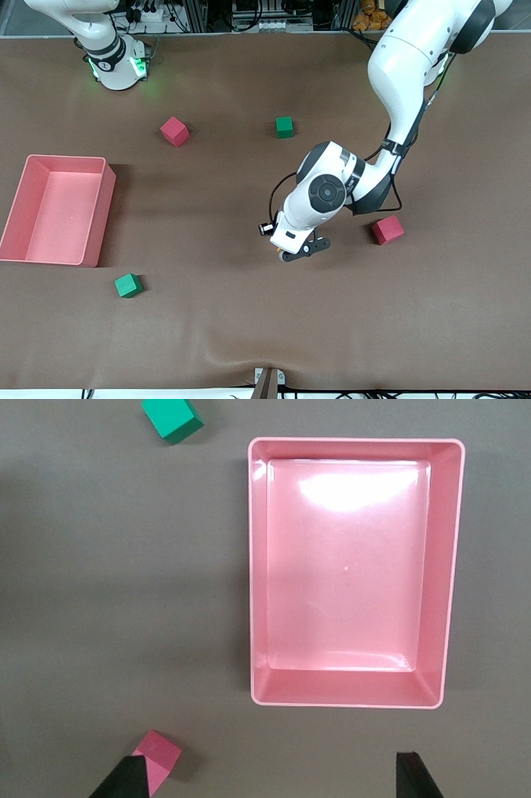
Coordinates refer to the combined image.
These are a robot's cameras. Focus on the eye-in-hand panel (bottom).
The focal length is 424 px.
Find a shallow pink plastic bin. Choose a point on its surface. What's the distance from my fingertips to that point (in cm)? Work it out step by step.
Where the fingertips would meet: pixel (272, 759), depth ~ 16.4 cm
Shallow pink plastic bin: pixel (446, 569), depth ~ 51.0 cm
Ahead = object depth - fingertip depth = 51.0 - 16.4 = 34.6 cm
Right of the fingertips ~ 18.8 cm
Down from the fingertips ~ -10.2 cm
Total distance = sqrt(ahead**2 + right**2 + down**2) = sqrt(34.6**2 + 18.8**2 + (-10.2)**2) = 40.7 cm
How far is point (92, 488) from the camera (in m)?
0.583
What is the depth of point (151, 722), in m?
0.662
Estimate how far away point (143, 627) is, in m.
0.626
